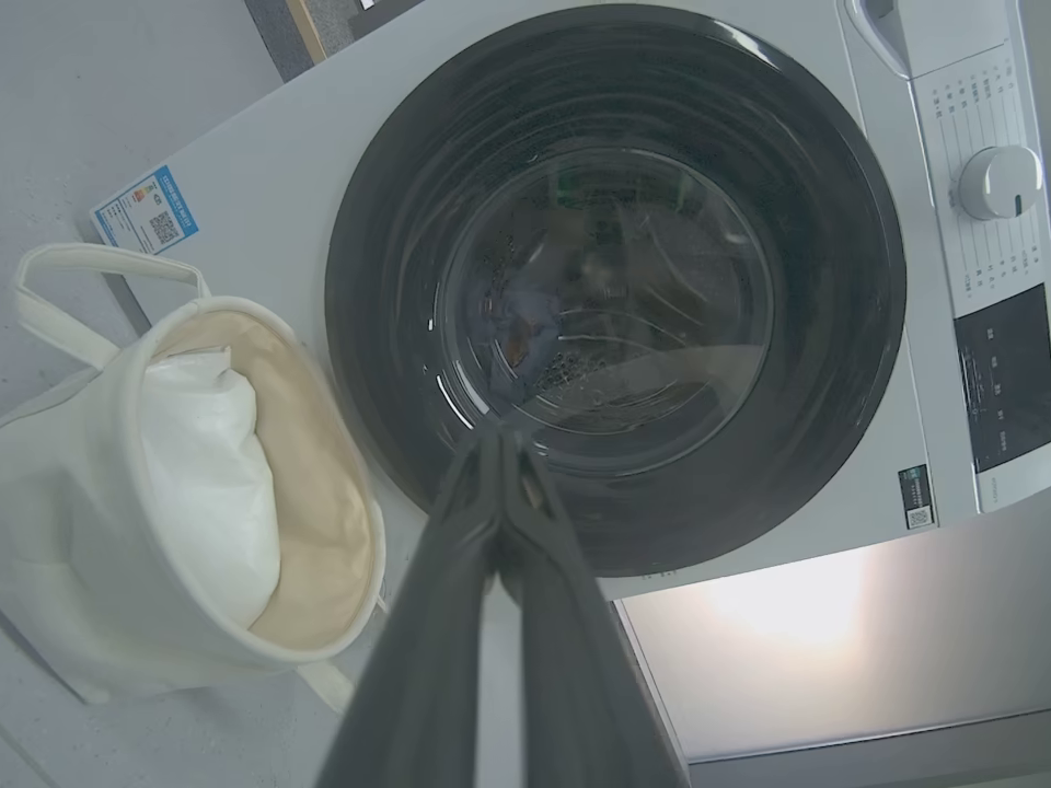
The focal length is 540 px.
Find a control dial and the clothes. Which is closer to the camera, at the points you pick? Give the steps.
Control dial: at (1002, 181), depth ≈ 37.2 cm
Clothes: at (526, 328), depth ≈ 60.7 cm
Compare the depths: 37.2 < 60.7
Answer: control dial
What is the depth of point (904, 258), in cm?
40.1
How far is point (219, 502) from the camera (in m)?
0.525
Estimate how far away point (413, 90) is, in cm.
43.6
